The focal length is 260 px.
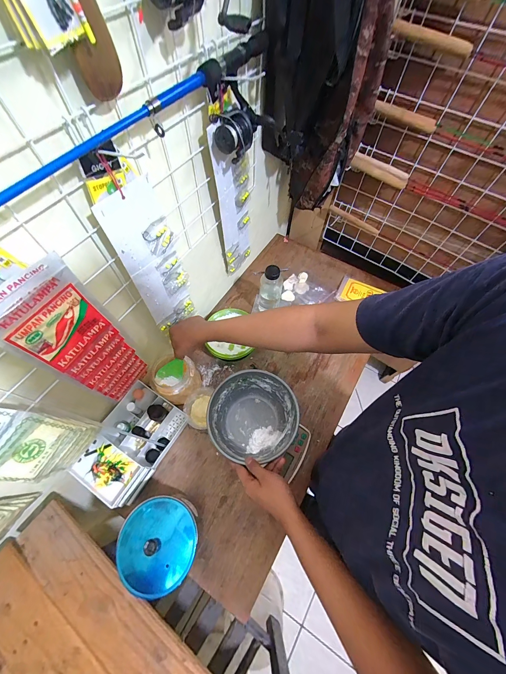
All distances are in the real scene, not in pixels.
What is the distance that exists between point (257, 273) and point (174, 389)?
0.492 m

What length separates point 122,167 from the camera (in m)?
0.350

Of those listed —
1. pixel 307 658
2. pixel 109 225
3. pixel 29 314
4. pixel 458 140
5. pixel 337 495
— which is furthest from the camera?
pixel 307 658

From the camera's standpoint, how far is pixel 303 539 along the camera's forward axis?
40.8 centimetres

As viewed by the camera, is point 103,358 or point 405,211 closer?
point 103,358

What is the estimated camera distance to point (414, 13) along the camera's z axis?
0.480 m

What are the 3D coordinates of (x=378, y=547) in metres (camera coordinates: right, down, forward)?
(0.137, 0.231, 0.288)

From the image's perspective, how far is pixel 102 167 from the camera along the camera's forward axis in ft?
1.070

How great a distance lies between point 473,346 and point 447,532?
163 mm

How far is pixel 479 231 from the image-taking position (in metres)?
0.688

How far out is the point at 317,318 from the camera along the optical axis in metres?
0.404

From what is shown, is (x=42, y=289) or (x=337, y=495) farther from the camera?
(x=337, y=495)

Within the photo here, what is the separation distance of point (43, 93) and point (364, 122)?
60.6 centimetres

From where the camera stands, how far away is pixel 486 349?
227 millimetres

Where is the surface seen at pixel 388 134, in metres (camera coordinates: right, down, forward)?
(0.338, -0.505, 0.655)

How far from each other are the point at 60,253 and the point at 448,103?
0.792m

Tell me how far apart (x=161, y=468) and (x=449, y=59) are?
41.30 inches

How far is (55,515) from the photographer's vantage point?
1.733ft

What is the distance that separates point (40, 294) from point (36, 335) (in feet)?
0.180

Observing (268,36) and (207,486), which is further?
(207,486)

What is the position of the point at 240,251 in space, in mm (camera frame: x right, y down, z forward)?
(-35, -252, 771)

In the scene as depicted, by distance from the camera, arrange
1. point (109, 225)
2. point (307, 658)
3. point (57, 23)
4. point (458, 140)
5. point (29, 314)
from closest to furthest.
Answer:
point (57, 23)
point (29, 314)
point (109, 225)
point (458, 140)
point (307, 658)

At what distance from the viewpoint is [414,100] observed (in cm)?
57.5
